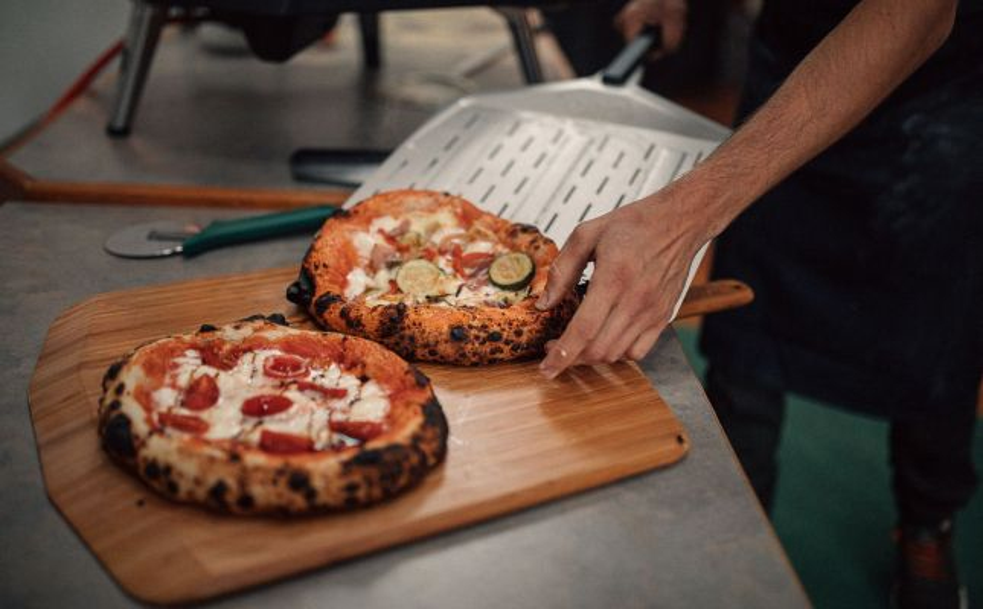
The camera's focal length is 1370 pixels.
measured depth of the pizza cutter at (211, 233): 1.30 metres.
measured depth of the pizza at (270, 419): 1.00 metres.
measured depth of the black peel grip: 1.60 metres.
